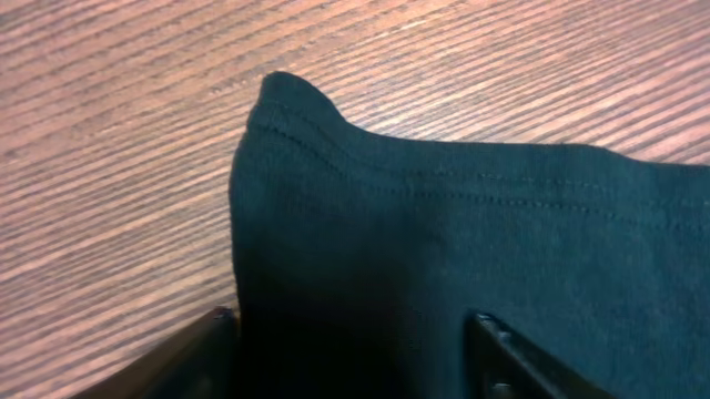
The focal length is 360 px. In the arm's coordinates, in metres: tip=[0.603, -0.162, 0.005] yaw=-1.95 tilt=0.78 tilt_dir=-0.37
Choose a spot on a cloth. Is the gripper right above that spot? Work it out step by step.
Cloth: at (401, 233)
Going straight down, the gripper lands at: (354, 327)
Gap right in the picture ~ 0.014 m
Gap up in the picture ~ 0.028 m
Picture right, in the arm's axes = (cos(yaw), sin(yaw)) = (cos(-1.95), sin(-1.95)) = (-0.370, -0.929)
Picture up, in the arm's axes = (-sin(yaw), cos(yaw)) = (0.929, -0.370)
Move = gap right * picture right + gap up * picture up = 0.014 * (-0.370, -0.929) + 0.028 * (0.929, -0.370) = (0.021, -0.023) m
Target = tip + move = (0.603, -0.162) + (0.021, -0.023) = (0.624, -0.185) m
Distance to move = sqrt(0.021**2 + (-0.023)**2) = 0.031 m
Lined up (within 0.02 m)? 0.031 >= 0.02, so no
